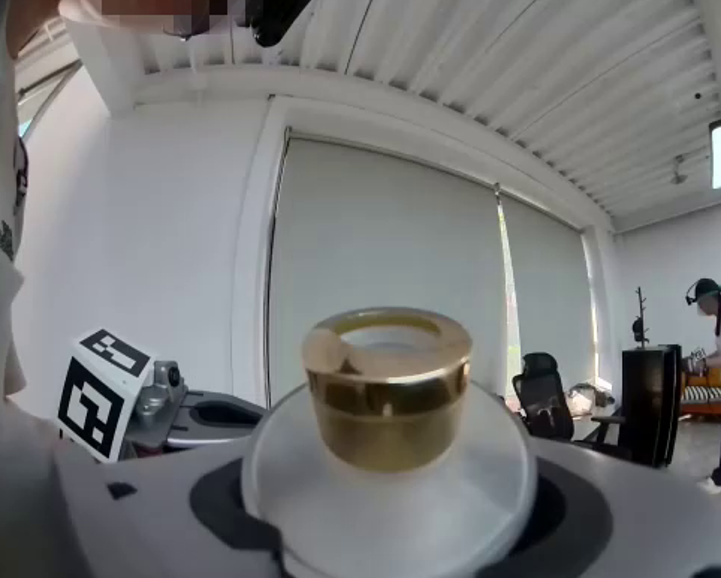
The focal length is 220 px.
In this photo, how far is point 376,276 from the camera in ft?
4.539

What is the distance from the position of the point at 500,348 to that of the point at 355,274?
130.2 centimetres

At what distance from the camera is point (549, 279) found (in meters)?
1.879

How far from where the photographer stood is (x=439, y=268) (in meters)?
1.523

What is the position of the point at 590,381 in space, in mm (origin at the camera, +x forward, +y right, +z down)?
(1856, 2907, 1097)

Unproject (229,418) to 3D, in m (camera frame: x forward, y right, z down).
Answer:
(0.189, -0.133, 0.122)

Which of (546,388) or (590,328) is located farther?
(590,328)

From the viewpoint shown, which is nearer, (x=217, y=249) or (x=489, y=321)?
(x=217, y=249)

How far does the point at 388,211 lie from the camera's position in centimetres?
150.6

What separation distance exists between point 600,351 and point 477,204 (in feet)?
8.515

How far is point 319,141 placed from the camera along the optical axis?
1489mm

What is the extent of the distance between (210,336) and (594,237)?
415.7 centimetres

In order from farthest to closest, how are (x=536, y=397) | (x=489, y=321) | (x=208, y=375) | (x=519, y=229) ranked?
(x=519, y=229), (x=489, y=321), (x=536, y=397), (x=208, y=375)

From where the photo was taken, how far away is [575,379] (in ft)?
5.791

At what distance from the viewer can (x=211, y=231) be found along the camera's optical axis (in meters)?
1.011

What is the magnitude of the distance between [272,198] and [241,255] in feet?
1.468

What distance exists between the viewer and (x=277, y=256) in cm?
125.0

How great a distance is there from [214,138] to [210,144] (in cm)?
4.9

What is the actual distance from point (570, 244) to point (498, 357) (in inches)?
79.67

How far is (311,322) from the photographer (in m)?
1.221

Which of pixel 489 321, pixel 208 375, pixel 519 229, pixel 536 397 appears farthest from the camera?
pixel 519 229

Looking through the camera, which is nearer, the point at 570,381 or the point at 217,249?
the point at 217,249

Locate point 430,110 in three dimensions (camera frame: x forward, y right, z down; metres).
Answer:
(1.472, 0.481, -1.383)
